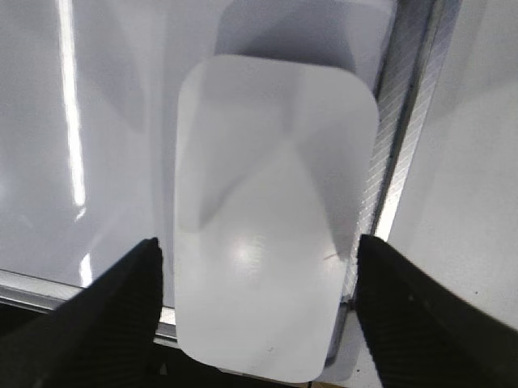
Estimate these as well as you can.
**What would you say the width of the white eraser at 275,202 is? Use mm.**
61 mm

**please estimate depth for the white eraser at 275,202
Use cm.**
12.9 cm

